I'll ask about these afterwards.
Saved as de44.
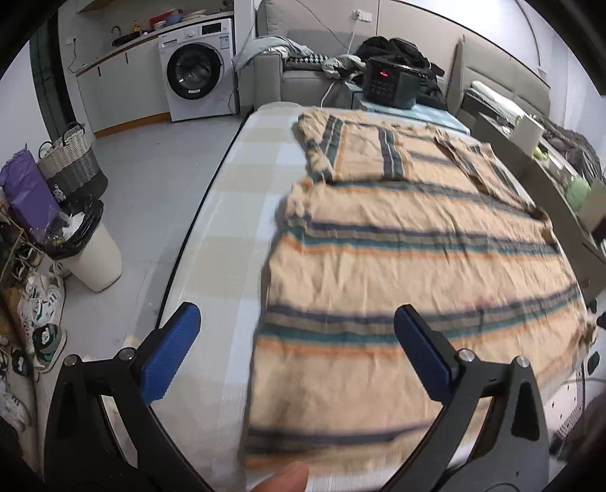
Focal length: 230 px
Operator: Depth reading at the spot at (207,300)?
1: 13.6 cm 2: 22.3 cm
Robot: 2
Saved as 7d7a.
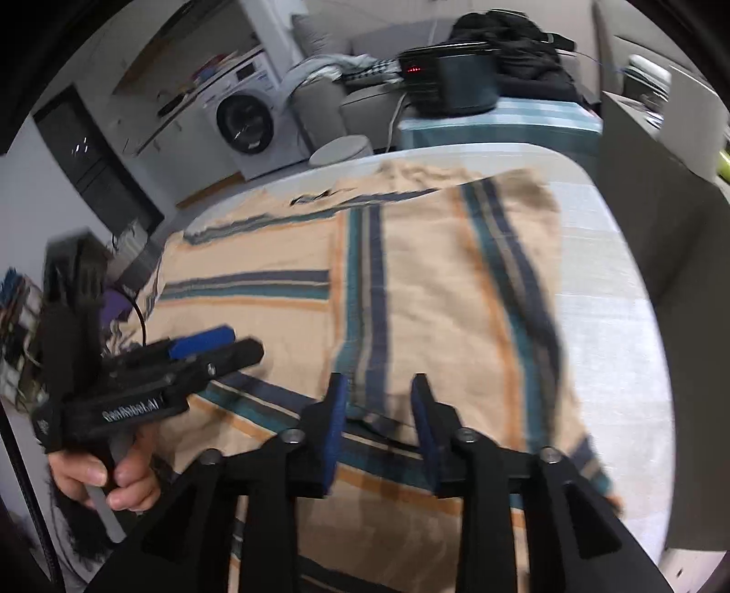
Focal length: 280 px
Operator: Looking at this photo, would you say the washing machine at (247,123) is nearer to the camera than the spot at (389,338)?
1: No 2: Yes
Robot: 1
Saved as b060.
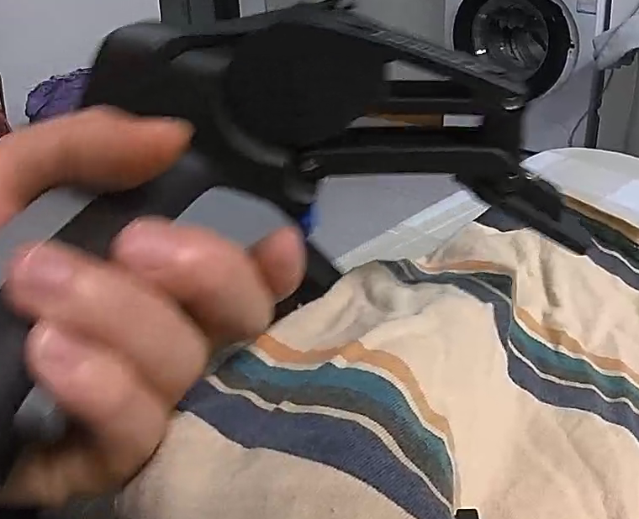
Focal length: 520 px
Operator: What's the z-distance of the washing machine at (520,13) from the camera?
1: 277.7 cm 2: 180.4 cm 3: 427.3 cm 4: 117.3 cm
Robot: 2
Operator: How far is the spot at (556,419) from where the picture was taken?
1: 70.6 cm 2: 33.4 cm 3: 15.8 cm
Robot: 3
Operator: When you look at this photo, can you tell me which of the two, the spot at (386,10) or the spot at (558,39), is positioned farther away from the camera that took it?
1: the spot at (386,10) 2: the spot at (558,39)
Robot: 1
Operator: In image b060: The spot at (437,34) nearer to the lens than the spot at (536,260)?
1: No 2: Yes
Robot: 1
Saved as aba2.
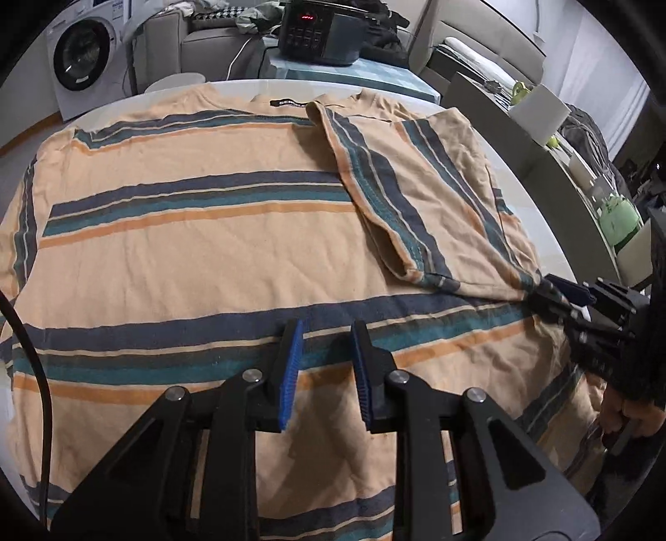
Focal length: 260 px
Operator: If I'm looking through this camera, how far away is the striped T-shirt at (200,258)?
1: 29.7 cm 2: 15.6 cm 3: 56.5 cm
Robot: 2
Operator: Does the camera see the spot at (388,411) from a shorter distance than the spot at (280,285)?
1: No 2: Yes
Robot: 2
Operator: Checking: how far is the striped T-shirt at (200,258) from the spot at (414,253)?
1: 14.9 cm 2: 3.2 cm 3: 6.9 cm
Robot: 1
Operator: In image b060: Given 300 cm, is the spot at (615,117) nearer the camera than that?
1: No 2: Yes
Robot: 2
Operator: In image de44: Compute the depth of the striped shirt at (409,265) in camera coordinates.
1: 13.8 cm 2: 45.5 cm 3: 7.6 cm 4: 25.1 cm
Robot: 4
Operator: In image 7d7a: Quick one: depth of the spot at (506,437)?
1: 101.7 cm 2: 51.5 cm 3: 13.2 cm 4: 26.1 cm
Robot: 3
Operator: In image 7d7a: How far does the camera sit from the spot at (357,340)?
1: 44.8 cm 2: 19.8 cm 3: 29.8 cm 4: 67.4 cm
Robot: 2
